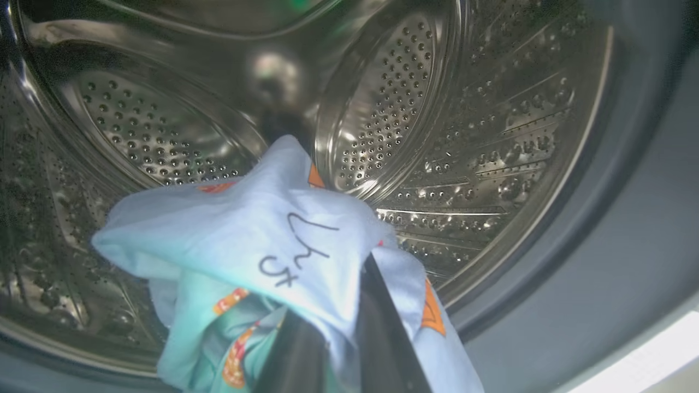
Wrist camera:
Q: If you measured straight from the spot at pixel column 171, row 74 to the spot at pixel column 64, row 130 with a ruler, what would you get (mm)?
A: About 108 mm.
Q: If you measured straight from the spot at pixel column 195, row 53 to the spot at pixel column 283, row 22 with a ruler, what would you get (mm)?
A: About 92 mm.
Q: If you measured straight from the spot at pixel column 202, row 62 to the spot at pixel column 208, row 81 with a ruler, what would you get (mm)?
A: About 20 mm.
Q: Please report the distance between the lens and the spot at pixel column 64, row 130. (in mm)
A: About 231 mm.
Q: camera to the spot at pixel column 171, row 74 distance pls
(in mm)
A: About 265 mm.
